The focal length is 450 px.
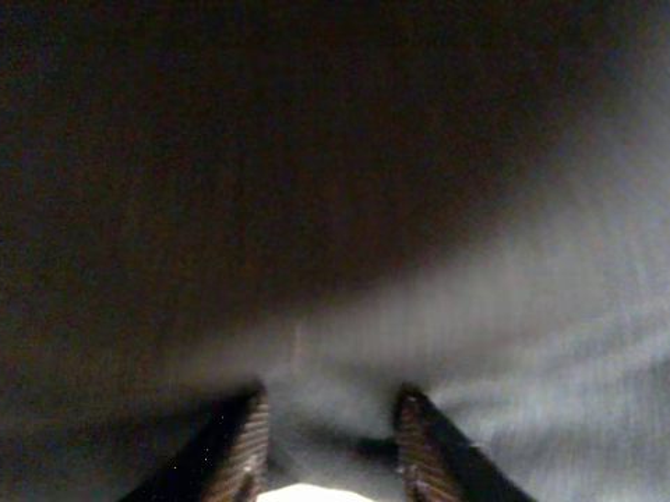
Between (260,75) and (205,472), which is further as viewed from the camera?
(260,75)

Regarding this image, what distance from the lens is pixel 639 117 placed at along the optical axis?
0.09 meters

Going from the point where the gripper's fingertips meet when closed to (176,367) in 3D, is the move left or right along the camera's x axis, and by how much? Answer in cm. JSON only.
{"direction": "left", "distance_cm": 3.1}

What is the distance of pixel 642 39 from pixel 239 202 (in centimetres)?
8.2

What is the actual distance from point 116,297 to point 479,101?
0.263 feet

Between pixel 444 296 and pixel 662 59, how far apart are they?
6.1 cm

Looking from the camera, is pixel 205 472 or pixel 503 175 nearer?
pixel 205 472

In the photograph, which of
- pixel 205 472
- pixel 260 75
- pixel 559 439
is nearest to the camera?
pixel 205 472

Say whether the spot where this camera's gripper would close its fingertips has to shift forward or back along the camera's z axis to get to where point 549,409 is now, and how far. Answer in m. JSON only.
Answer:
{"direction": "forward", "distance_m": 0.024}

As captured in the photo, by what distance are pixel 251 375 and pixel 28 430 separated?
4.9 centimetres

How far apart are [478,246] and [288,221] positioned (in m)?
0.04

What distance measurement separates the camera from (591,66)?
0.09m

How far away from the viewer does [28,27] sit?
0.07 m

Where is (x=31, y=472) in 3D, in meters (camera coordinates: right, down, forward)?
(-0.070, 0.051, 0.104)

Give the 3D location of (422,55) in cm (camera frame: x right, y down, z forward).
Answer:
(1.6, -3.6, 8.4)

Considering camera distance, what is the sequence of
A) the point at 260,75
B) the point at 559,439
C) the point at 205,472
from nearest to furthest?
1. the point at 205,472
2. the point at 260,75
3. the point at 559,439

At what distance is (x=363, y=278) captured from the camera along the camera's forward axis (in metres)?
0.09

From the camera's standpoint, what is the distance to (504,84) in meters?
0.09

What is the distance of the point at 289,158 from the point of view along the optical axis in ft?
0.28

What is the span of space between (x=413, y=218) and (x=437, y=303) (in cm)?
1.9

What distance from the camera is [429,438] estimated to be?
0.07m

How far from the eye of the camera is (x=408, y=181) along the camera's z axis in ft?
0.30

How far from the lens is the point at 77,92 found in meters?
0.08

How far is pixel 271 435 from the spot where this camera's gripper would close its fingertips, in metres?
0.02

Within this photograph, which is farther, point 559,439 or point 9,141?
point 559,439

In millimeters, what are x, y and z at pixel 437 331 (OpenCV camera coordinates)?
(22, 17, 97)

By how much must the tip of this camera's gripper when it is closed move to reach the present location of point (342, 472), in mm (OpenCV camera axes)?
(3, 23, 22)
